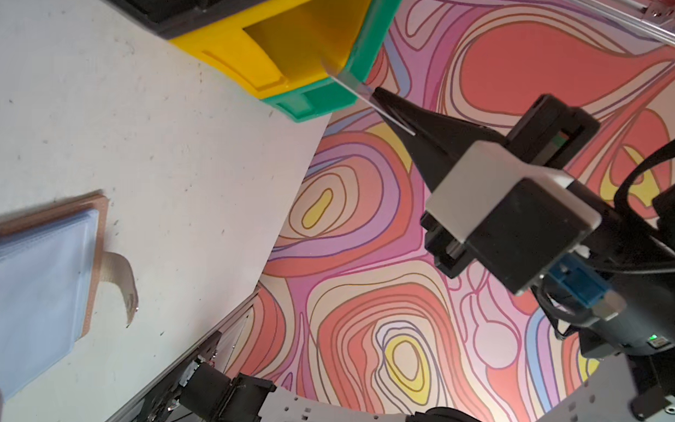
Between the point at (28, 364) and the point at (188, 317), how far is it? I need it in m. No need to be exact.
Around 0.26 meters
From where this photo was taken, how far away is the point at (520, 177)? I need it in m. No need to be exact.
Around 0.14 meters
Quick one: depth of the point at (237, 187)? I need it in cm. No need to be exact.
Around 39 centimeters
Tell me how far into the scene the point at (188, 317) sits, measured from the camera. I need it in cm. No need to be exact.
Around 42 centimeters
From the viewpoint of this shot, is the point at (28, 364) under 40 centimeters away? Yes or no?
Yes
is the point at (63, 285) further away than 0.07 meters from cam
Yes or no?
Yes
